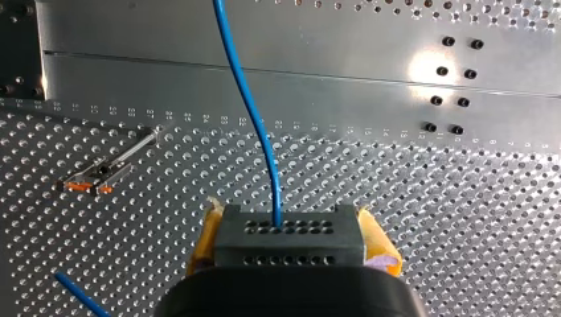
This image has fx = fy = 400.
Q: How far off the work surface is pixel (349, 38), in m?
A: about 0.000 m
